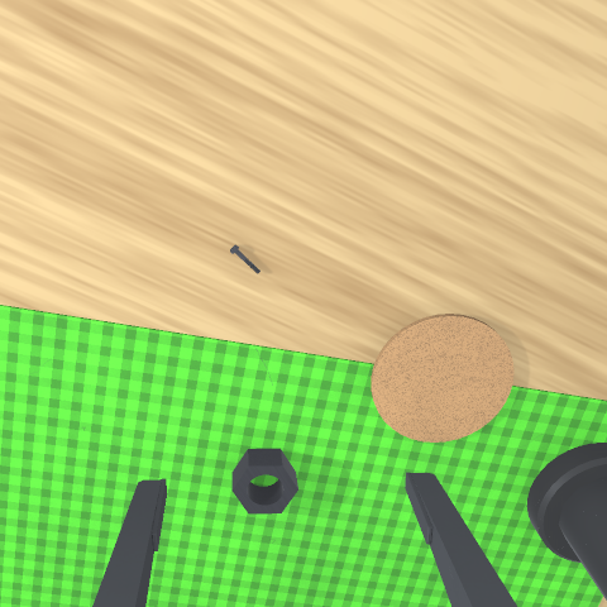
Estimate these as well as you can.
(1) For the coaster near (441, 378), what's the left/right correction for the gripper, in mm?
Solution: Looks like 119 mm to the right.
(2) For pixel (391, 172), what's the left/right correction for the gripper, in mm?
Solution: Looks like 76 mm to the right.
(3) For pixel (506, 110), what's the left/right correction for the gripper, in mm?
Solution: Looks like 139 mm to the right.
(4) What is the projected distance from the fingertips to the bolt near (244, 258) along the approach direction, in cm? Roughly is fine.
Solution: Looks like 23 cm.
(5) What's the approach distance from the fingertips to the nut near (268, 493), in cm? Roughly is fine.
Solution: About 23 cm, forward only.
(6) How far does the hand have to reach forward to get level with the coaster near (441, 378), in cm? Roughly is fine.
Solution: It's 24 cm.
